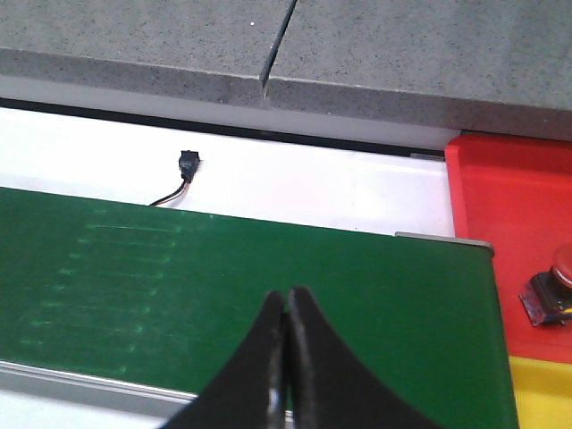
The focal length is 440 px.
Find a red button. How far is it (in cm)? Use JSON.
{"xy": [563, 255], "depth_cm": 34.3}
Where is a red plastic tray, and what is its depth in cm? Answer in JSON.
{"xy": [509, 182], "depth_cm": 49.4}
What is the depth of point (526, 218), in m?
0.463
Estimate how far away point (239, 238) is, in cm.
36.3
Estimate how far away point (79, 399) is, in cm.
33.5
